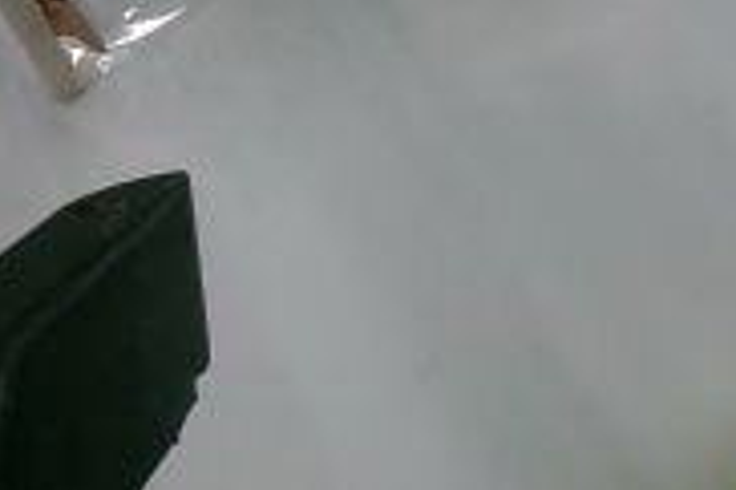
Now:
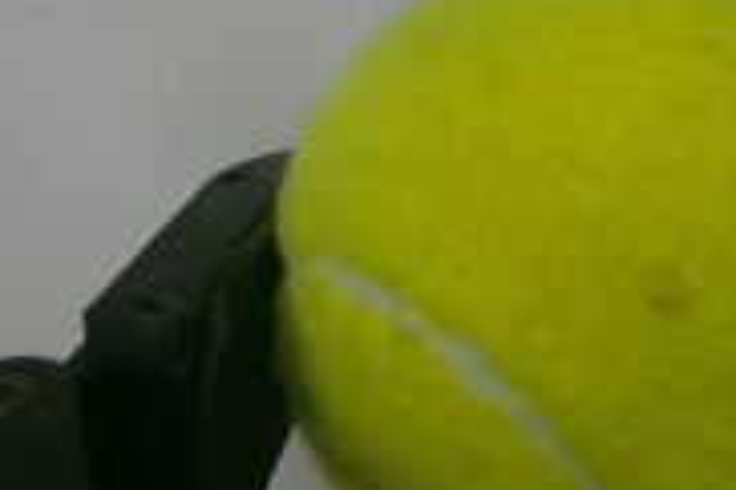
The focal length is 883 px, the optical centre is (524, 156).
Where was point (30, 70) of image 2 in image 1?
[509, 320]
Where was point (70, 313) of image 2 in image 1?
[519, 475]
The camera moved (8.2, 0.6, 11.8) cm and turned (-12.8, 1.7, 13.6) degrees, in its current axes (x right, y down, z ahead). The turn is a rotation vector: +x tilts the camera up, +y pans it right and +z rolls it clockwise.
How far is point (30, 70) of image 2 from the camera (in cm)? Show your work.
In image 1: (509, 320)
Lens distortion: small
With the camera's turn undone = (509, 320) rotated by (12.8, -1.7, -13.6) degrees = (499, 125)
Disparity in x = 499 - 30 = 469 px
Pixels from centre = 499 - 524 = -25 px
Depth = (focal length * move right - pixels from centre * move ahead) / disparity = (883 * 8.2 - (-25) * 11.8) / 469 = (7240.6 - (-295)) / 469 = 7535.6 / 469 = 16.1 cm
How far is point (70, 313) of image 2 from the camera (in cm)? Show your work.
In image 1: (519, 475)
Lens distortion: small
With the camera's turn undone = (519, 475) rotated by (12.8, -1.7, -13.6) degrees = (543, 263)
Disparity in x = 543 - 70 = 473 px
Pixels from centre = 543 - 524 = 19 px
Depth = (focal length * move right - pixels from centre * move ahead) / disparity = (883 * 8.2 - 19 * 11.8) / 473 = (7240.6 - 224.2) / 473 = 7016.4 / 473 = 14.8 cm
